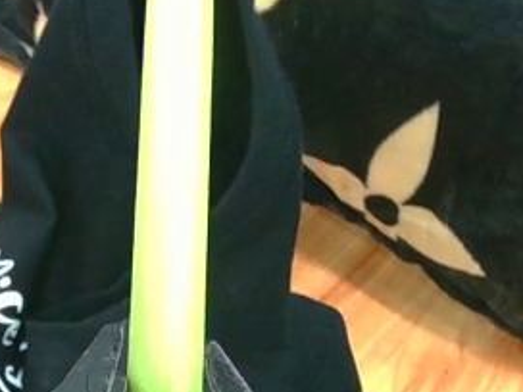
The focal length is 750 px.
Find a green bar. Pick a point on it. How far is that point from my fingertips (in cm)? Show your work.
Where the fingertips would meet: at (163, 352), depth ≈ 14.9 cm
Green bar: at (175, 116), depth ≈ 12.5 cm
Ahead = object depth - fingertip depth = 12.5 - 14.9 = -2.4 cm
Right of the fingertips ≈ 0.2 cm
Down from the fingertips ≈ -4.2 cm
Straight-line distance = sqrt(ahead^2 + right^2 + down^2) = sqrt((-2.4)^2 + 0.2^2 + (-4.2)^2) = 4.8 cm
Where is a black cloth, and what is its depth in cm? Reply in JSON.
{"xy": [54, 285], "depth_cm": 24.0}
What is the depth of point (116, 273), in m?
0.23
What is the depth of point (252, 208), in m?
0.20
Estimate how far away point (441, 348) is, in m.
0.58
